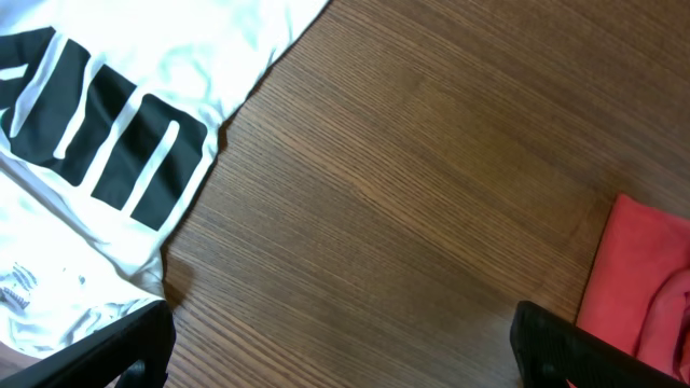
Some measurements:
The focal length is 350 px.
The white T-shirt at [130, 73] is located 9 inches from the end effector's fingertips.
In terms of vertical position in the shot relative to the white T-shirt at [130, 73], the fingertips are further down.
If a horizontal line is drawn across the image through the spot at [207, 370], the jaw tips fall above it.
